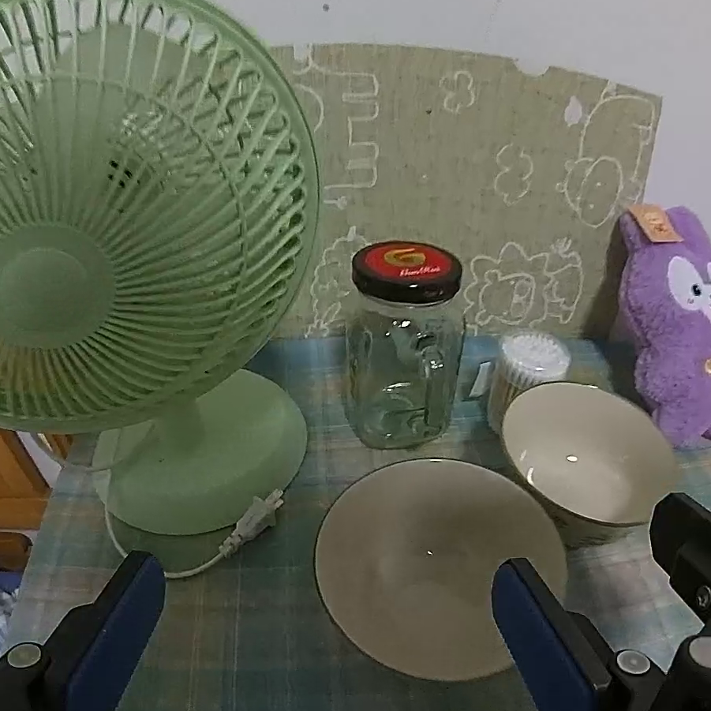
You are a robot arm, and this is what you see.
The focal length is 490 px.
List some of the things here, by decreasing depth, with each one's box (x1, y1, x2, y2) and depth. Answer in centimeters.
cotton swab container: [487, 332, 570, 435]; 33.0 cm
white bowl: [501, 382, 679, 547]; 30.8 cm
glass jar: [344, 241, 465, 449]; 29.4 cm
beige plate: [316, 459, 567, 681]; 26.7 cm

